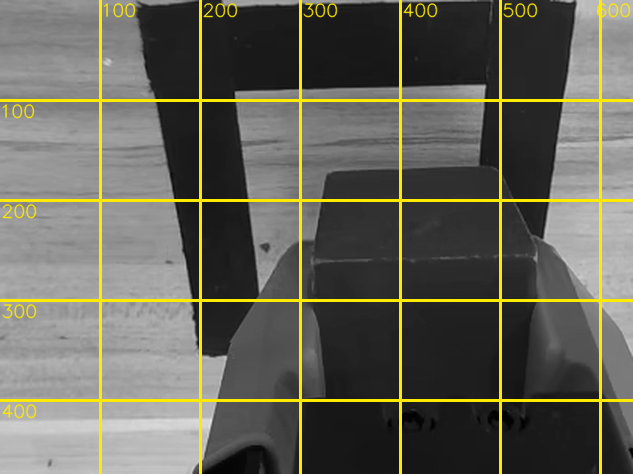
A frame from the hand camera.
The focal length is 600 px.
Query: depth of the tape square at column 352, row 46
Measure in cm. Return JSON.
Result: {"result_cm": 14.2}
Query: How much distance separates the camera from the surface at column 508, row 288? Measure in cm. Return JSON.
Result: {"result_cm": 11.1}
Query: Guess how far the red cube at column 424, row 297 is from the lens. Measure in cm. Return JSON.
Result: {"result_cm": 11.3}
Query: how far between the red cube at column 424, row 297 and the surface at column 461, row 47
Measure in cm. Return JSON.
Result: {"result_cm": 6.5}
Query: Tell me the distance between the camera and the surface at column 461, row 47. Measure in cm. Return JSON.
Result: {"result_cm": 14.0}
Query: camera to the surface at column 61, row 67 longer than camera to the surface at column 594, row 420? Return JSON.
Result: {"result": true}
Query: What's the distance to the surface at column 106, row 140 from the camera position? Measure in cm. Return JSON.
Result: {"result_cm": 15.8}
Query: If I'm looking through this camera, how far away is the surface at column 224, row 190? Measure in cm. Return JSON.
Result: {"result_cm": 16.3}
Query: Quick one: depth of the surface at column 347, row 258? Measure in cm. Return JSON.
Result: {"result_cm": 11.2}
